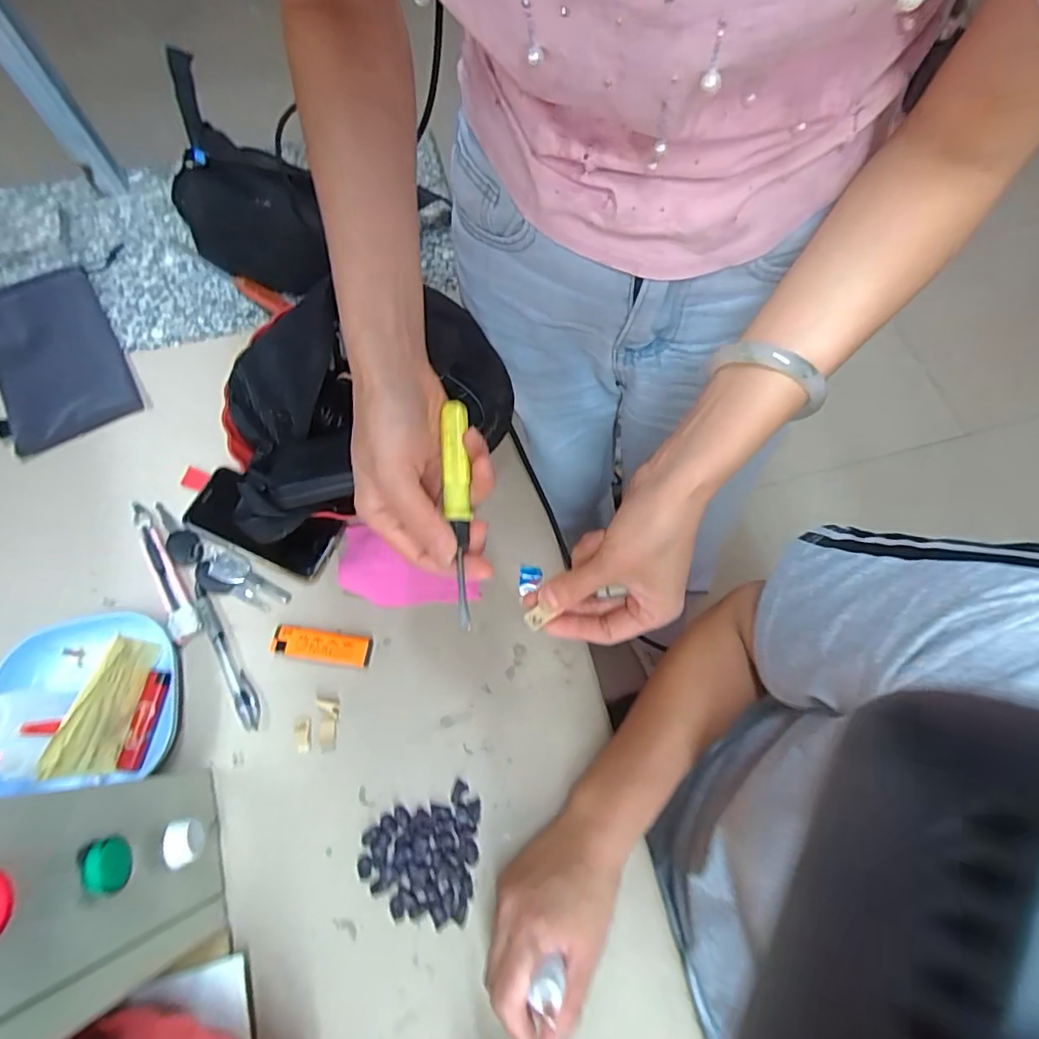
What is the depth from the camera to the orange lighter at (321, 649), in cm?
46.3
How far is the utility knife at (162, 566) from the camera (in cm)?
48.4
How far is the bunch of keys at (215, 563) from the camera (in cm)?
49.4
